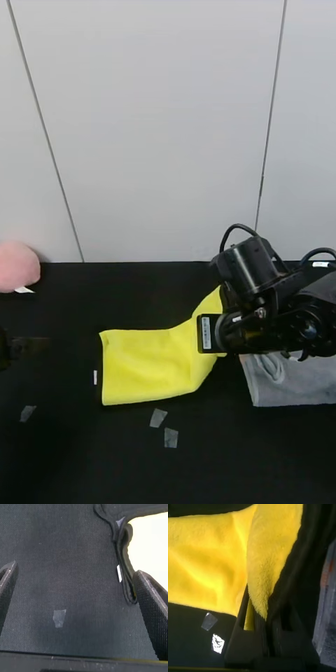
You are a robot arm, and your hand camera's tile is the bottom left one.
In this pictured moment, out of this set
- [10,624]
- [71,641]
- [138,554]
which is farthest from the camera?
[138,554]

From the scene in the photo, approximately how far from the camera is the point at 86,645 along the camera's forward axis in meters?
0.226

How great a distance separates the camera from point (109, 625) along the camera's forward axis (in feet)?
0.789

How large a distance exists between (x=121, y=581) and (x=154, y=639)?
0.154m

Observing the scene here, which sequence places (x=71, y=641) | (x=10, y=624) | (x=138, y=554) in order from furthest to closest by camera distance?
(x=138, y=554) > (x=71, y=641) > (x=10, y=624)

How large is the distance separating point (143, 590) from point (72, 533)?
150 millimetres

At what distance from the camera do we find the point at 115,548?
0.247m

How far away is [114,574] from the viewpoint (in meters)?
0.247

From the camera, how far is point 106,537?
0.245 m

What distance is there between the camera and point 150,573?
26.6cm

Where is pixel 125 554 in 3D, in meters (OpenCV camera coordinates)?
(0.062, -0.051, 0.245)

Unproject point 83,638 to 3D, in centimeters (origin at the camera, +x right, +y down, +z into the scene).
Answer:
(-0.1, 7.5, 22.5)

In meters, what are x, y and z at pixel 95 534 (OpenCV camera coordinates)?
(0.017, -0.083, 0.238)

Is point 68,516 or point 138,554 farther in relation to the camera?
point 138,554

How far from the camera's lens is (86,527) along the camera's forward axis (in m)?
0.233

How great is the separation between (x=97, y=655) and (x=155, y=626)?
155mm

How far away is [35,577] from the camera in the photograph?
0.203m

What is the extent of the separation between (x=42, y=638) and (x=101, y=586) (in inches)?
4.53

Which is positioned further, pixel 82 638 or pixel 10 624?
pixel 82 638

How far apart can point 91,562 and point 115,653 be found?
145mm

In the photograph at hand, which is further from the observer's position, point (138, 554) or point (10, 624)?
point (138, 554)

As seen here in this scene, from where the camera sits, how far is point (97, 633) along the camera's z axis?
23.3cm

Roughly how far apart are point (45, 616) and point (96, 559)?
0.378 feet
